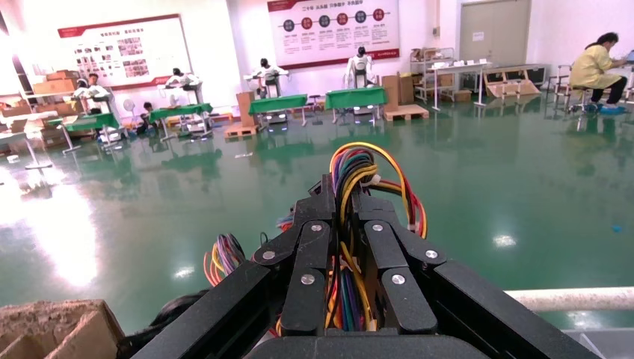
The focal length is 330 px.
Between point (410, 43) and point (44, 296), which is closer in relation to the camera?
point (44, 296)

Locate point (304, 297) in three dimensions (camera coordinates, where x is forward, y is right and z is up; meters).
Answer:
(0.083, -0.004, -0.029)

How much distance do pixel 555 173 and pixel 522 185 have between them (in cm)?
45.7

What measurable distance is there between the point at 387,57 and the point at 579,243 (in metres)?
5.909

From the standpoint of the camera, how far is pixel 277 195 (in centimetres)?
330.7

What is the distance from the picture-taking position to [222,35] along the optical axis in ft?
20.090

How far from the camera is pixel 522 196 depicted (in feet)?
8.922

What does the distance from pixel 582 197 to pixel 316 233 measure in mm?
3239

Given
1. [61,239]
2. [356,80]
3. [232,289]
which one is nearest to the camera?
[232,289]

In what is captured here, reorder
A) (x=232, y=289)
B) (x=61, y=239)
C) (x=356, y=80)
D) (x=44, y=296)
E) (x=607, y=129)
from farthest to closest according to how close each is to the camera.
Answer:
(x=356, y=80)
(x=607, y=129)
(x=61, y=239)
(x=44, y=296)
(x=232, y=289)

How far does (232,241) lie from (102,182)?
15.367 ft

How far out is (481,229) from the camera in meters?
2.304

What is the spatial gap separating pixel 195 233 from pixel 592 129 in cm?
505.6

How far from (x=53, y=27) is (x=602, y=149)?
848.2 cm

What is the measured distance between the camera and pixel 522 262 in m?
1.928

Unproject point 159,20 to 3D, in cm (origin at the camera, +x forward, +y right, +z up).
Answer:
(589.1, -291.5, 296.0)

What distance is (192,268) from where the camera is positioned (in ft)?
7.438

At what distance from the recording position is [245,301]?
0.086m

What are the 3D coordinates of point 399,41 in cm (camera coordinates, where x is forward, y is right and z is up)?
(699.5, 172.3, 304.7)

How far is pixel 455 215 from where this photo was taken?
8.332 ft

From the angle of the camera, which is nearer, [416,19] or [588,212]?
[588,212]

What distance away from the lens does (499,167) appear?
335.0 cm

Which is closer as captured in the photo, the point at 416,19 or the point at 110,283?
the point at 110,283
